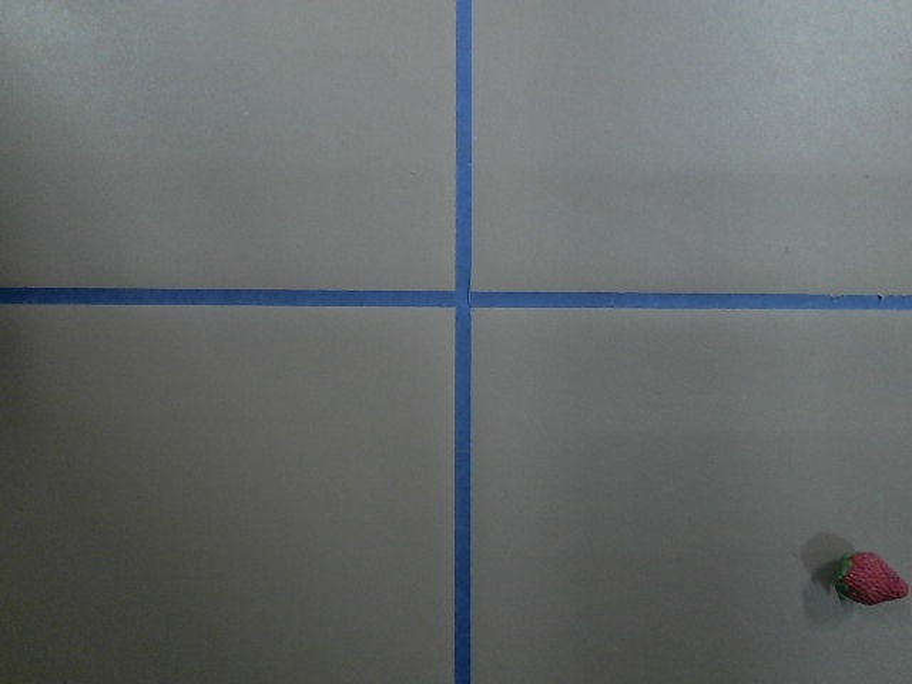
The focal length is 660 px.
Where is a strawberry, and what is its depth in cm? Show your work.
Pixel: (865, 580)
Edges: (866, 603), (879, 558)
Apparent size = sqrt((879 - 866)**2 + (603 - 558)**2) = 47 px
Physical size ~ 2.7 cm
Depth = focal length * physical size / apparent size = 660 * 2.7 / 47 = 37.9 cm
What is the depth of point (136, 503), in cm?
39.6
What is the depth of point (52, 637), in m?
0.391
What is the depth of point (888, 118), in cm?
42.4
